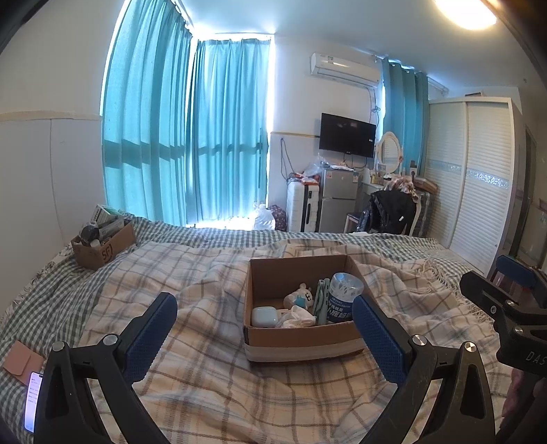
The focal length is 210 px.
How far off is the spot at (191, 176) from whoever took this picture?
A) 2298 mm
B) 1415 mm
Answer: A
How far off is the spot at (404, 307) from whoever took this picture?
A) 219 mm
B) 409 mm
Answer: B
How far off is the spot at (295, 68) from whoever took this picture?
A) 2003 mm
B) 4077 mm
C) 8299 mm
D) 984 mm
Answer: A
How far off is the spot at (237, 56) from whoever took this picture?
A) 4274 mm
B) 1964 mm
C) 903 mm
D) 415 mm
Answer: B
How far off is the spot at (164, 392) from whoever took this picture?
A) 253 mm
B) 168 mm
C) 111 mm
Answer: B
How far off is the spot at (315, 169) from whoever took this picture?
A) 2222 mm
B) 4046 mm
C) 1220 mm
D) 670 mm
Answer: A
